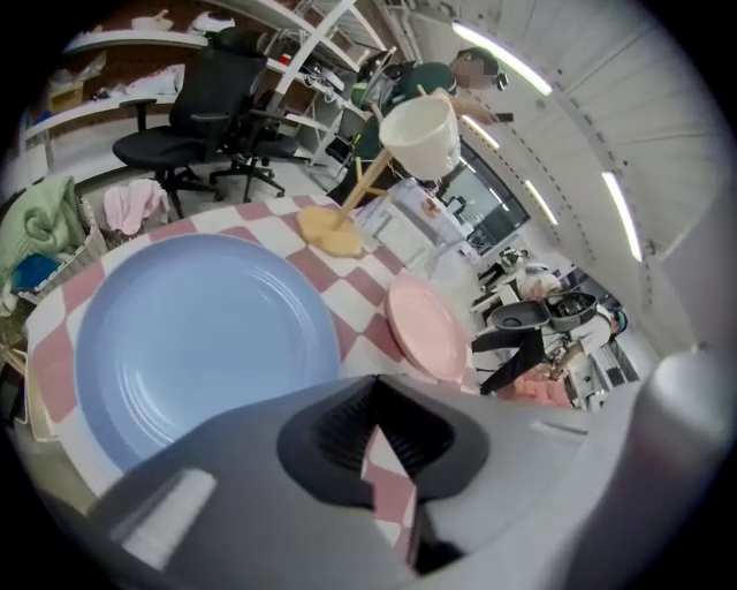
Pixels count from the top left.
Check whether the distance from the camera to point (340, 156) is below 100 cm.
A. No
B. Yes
A. No
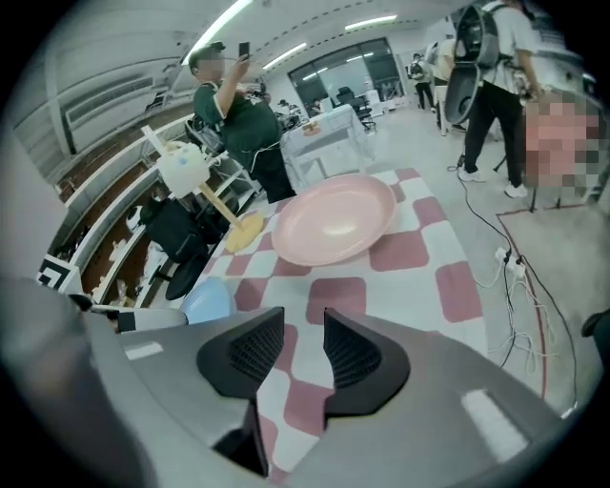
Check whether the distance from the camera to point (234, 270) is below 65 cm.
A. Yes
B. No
A. Yes
